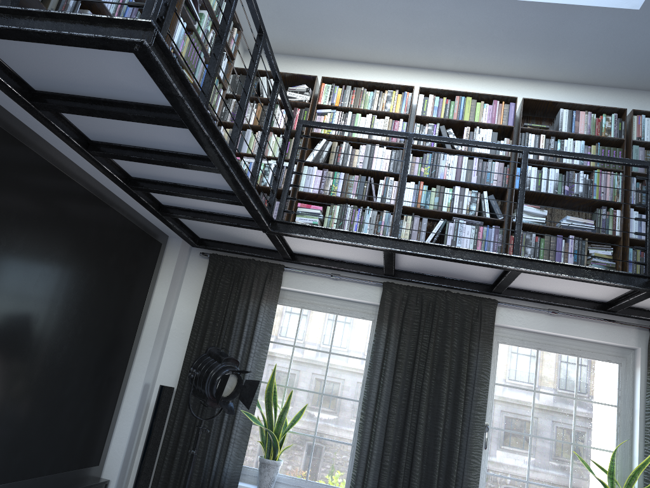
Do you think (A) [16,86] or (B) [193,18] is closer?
(A) [16,86]

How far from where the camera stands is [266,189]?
4.95m

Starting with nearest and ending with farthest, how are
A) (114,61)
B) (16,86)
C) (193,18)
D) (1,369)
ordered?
(114,61), (16,86), (1,369), (193,18)

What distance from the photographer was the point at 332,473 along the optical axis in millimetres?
4525

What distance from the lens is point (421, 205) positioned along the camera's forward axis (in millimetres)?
4730

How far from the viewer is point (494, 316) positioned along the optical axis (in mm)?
4547

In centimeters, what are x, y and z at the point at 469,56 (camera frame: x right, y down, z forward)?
(131, -150, 512)

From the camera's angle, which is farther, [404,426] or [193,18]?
[404,426]

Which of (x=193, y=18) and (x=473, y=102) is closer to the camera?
(x=193, y=18)

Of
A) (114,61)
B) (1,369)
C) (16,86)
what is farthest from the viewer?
(1,369)

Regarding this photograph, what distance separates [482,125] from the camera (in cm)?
490

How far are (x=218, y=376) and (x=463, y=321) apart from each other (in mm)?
1979

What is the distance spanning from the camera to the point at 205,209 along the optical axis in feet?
13.6

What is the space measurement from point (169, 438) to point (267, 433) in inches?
30.8

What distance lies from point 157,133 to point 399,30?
282 cm

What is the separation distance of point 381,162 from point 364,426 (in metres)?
2.18

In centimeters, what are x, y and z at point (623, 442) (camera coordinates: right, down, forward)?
(218, 161, 410)

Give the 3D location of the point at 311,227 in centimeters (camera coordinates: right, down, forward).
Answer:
(-9, 5, 406)

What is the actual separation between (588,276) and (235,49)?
322 centimetres

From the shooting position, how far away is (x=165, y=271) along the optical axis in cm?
480

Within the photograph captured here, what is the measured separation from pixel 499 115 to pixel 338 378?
8.71ft

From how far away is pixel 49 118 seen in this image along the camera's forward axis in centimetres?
288

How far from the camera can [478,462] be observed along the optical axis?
4240mm
